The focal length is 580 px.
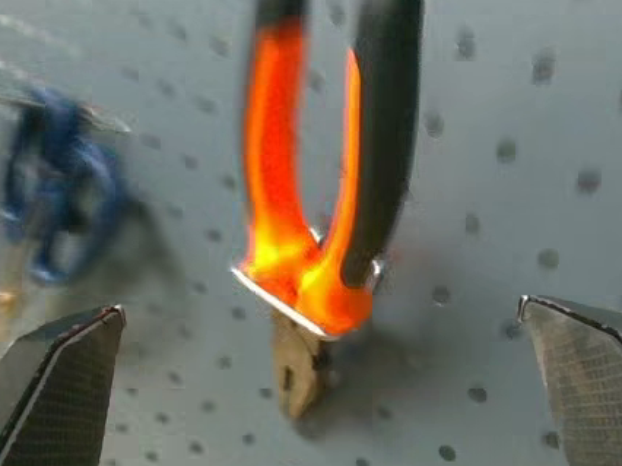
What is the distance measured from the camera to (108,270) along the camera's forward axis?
26.8 centimetres

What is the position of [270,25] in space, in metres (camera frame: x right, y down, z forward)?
(-0.009, -0.046, 0.131)

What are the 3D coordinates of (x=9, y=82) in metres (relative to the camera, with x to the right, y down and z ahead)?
(-0.163, -0.082, 0.306)

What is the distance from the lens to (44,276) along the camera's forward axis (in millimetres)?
255

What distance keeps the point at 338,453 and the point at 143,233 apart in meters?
0.125

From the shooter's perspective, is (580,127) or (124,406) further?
(124,406)

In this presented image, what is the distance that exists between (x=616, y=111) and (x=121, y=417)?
248 millimetres

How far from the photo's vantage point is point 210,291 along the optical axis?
0.774 ft

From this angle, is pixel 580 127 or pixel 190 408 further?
pixel 190 408

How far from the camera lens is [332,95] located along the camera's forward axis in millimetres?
198

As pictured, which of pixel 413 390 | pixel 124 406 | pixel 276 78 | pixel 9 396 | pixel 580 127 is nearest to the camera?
pixel 9 396

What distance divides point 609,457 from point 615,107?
10.4 centimetres

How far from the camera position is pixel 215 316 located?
0.774 ft

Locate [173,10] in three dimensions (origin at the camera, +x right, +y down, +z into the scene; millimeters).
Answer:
(-56, -89, 235)

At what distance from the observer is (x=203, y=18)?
8.92 inches

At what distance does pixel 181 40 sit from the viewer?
23.3 centimetres

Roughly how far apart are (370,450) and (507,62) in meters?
0.134

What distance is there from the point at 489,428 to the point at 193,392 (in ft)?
0.424

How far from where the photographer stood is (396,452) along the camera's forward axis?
19.7 centimetres

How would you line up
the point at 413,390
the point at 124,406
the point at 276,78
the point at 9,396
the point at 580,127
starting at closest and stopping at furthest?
the point at 9,396, the point at 276,78, the point at 580,127, the point at 413,390, the point at 124,406

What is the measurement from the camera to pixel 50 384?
0.234 ft

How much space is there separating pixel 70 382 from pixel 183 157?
0.553ft

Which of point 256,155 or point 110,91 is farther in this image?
point 110,91
